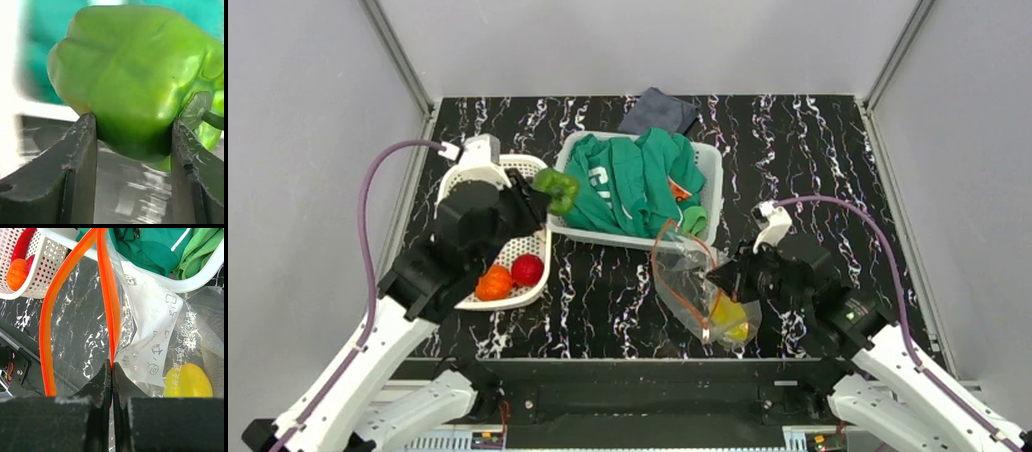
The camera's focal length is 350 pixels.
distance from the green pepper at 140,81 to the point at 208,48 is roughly 1.4 in
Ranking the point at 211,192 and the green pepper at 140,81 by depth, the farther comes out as the green pepper at 140,81.
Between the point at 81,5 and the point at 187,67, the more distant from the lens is the point at 81,5.
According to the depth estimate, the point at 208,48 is 5.6 in from the camera.
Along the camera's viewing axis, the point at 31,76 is 14.8 in out.
